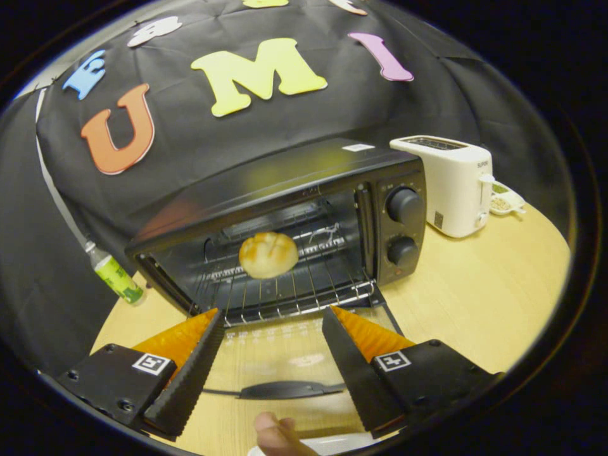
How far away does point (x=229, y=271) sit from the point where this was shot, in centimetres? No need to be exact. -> 30 cm, roughly.
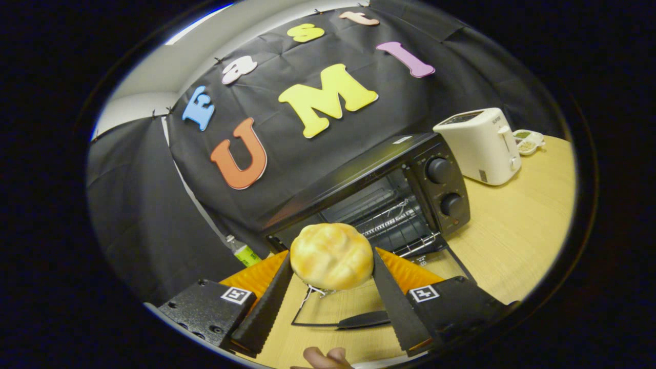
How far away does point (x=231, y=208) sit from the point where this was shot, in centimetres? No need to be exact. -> 70 cm, roughly.
